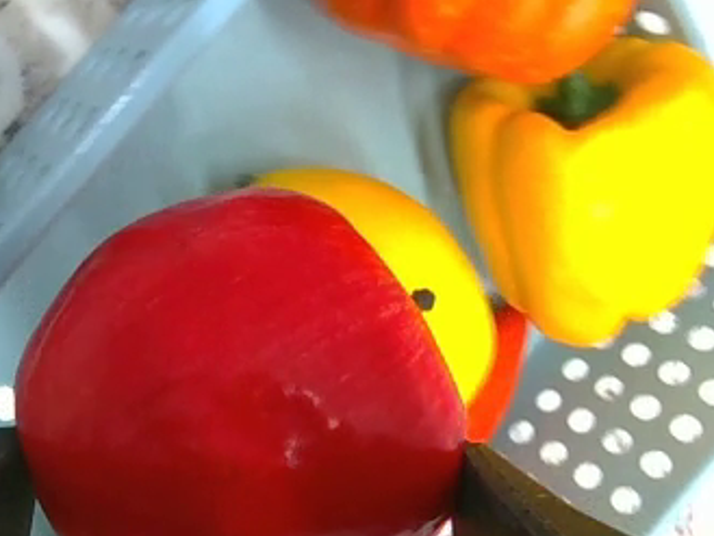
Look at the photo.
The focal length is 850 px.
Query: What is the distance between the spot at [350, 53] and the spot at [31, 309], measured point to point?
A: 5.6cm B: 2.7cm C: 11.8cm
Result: C
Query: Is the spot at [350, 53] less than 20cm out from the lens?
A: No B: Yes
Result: A
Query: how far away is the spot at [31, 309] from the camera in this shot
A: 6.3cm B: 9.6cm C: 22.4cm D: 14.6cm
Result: C
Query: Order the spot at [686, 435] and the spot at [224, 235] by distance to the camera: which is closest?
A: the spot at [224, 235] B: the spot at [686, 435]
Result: A
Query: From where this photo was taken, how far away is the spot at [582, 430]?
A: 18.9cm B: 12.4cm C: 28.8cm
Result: C
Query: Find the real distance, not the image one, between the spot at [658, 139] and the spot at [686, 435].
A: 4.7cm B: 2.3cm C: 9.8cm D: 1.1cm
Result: C
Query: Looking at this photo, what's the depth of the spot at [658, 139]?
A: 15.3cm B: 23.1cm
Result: B
